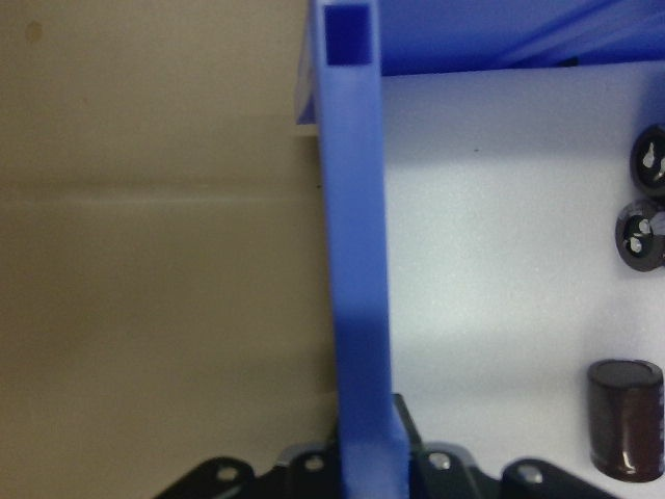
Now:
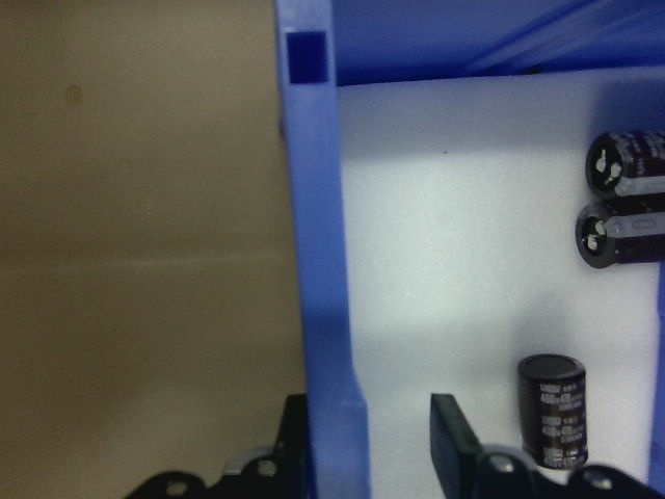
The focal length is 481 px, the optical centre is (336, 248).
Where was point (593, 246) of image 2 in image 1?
moved
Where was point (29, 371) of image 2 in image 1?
out of view
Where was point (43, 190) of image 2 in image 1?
[0, 125]
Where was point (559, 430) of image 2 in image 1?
moved
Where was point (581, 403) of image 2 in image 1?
moved
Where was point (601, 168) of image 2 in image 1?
moved
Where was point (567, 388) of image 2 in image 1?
moved
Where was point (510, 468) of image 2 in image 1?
on the gripper
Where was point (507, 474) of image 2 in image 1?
on the gripper
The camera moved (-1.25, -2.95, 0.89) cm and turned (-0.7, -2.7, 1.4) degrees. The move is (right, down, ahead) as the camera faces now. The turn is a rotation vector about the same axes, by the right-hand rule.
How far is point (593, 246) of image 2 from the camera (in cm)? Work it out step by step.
Match in image 1: it moved, so can't triangulate
Depth by eye ≈ 22.6 cm
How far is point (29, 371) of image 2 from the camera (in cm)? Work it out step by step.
Match in image 1: out of view, so can't triangulate
Depth by eye ≈ 23.0 cm
